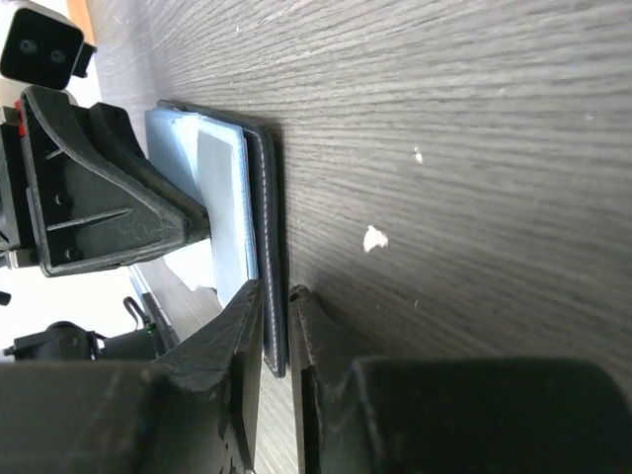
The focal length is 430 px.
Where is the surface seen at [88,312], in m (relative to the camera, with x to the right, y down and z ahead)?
(-0.393, 0.131, 0.706)

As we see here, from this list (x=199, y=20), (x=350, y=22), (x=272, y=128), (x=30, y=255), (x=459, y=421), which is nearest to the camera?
(x=459, y=421)

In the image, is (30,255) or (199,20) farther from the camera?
(30,255)

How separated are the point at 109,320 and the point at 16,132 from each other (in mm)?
576

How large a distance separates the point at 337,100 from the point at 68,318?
0.738 metres

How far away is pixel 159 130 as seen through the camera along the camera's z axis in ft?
0.786

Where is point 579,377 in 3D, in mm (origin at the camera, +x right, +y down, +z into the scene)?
(21, 11, 35)

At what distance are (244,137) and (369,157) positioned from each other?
6.3 centimetres

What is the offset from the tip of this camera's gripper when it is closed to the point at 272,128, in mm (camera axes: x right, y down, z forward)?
(-1, -58, 0)

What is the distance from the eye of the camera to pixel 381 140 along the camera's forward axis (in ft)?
0.334

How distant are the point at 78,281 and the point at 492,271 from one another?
29.48 inches

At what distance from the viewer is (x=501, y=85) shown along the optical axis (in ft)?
0.241

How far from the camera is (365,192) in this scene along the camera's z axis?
0.111 meters

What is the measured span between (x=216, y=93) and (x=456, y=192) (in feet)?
0.445

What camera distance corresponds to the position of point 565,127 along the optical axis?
2.61 inches

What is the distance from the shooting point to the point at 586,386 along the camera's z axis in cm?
3.5

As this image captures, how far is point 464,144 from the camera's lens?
0.082 metres

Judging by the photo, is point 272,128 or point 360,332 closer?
point 360,332

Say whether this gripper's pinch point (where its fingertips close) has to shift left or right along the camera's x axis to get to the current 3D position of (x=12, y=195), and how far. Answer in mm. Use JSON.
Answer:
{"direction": "left", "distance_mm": 145}

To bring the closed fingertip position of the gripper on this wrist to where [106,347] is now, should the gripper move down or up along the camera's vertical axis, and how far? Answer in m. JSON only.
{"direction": "down", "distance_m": 0.099}

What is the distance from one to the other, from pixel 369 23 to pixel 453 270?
0.188 ft

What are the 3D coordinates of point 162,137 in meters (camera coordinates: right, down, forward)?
(-0.088, -0.057, 0.238)

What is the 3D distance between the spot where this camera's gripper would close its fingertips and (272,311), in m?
0.021

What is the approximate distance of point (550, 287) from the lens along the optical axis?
74mm

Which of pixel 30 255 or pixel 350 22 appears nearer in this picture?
pixel 350 22

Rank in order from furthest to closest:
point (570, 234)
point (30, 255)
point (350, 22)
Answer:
point (30, 255) > point (350, 22) > point (570, 234)

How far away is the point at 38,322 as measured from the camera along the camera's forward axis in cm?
66.6
